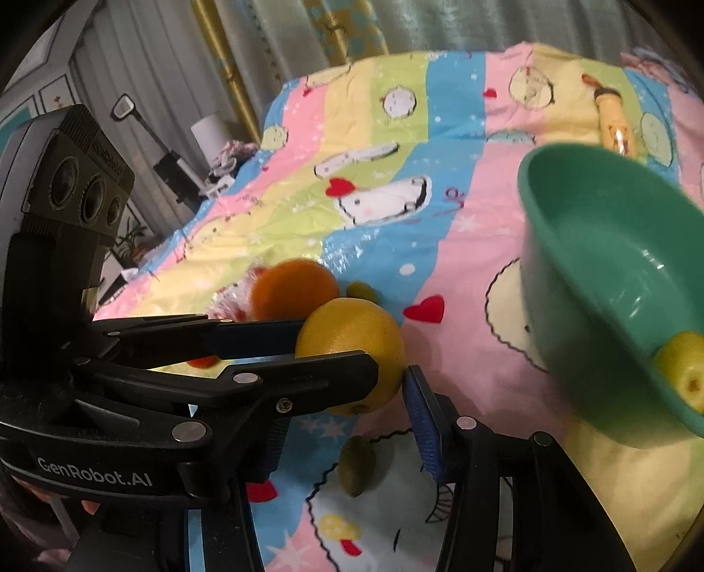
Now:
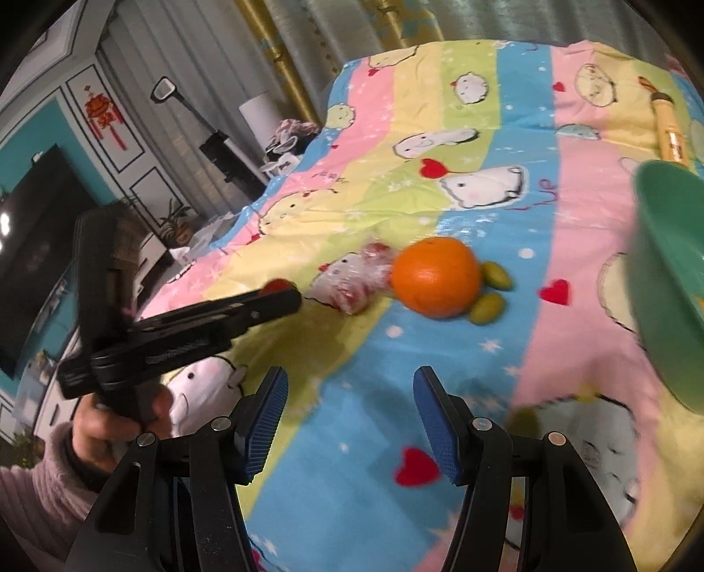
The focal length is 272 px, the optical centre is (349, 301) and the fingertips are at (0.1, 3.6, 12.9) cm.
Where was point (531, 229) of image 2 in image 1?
[413, 242]
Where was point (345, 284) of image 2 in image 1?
[219, 308]
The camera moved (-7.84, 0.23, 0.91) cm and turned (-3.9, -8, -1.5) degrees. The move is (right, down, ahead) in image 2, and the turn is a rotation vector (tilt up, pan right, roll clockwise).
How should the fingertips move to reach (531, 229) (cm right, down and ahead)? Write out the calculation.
In image 1: (413, 242)
Lens distortion: too large to triangulate
Depth ≈ 20.2 cm
Right of the camera ≈ 16.6 cm
Down from the camera ≈ -6.6 cm
Offset = (right, down, depth) - fingertips = (16.6, -6.6, 20.2) - (0.1, 3.6, 12.9) = (16.5, -10.2, 7.3) cm
Between the fingers? no
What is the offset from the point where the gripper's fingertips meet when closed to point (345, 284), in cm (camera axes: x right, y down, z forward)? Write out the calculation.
In image 1: (219, 308)
Lens distortion: too large to triangulate
Depth ≈ 22.2 cm
Right of the camera = (x - centre x) · depth / focal length = (345 - 349) · 22.2 / 272 = -0.3 cm
Down from the camera = (y - centre y) · depth / focal length = (284 - 301) · 22.2 / 272 = -1.4 cm
Offset = (right, down, depth) - fingertips = (-0.3, -1.4, 22.2) - (0.1, 3.6, 12.9) = (-0.4, -5.0, 9.3) cm
Between the fingers? no
